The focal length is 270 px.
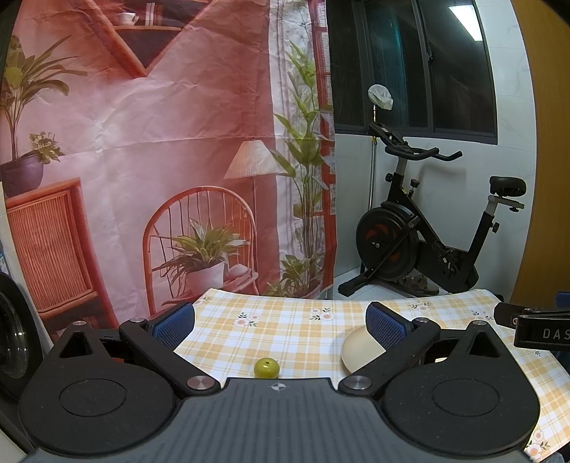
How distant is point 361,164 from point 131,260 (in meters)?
1.585

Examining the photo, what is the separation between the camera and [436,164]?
1418mm

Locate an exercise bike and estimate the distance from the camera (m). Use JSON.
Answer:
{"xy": [424, 235], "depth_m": 1.341}

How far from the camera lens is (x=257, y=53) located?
757 millimetres

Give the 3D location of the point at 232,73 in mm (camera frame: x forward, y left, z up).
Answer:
(713, 149, 534)

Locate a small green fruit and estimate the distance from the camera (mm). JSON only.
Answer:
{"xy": [266, 368], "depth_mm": 444}

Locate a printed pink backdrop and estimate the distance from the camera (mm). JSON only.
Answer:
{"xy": [143, 142], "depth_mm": 587}

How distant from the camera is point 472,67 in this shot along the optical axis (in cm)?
105.4

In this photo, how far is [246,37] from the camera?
0.706 metres

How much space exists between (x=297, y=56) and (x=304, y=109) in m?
0.235

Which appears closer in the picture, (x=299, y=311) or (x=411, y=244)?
(x=299, y=311)

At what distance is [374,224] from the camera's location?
5.240ft

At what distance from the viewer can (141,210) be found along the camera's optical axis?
0.629 metres

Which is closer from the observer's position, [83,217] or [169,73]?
[83,217]

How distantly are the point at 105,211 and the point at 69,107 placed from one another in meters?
0.284

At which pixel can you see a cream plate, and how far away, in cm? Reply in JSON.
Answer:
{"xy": [358, 351], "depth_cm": 50.6}

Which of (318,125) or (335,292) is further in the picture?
(335,292)

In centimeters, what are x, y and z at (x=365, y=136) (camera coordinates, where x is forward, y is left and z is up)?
(171.2, -60.9, 74.7)

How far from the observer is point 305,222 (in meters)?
1.120

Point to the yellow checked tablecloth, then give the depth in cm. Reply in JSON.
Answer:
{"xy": [285, 331], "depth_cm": 60.0}

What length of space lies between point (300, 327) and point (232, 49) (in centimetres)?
85.0

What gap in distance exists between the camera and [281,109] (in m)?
0.896
